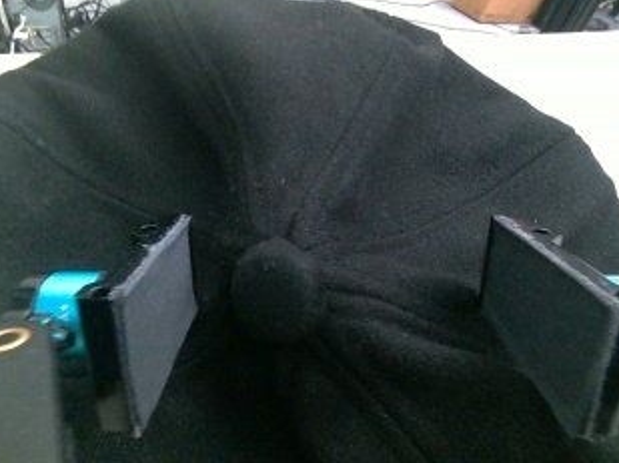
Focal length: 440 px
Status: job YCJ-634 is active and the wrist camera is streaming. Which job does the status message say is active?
The active job is YCJ-634.
How far back from the lens is the top button at (273, 285)?
3.2 inches
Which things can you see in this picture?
A black cap, two gripper fingers, a white surface, some cables and a brown box
Determine the physical width of the top button at (273, 285).
0.6 inches
What is the depth value of the cap at (293, 133)?
4.1 inches
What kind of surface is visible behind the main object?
It looks like a plain white tabletop.
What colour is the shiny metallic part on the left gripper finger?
It is a bright turquoise blue.
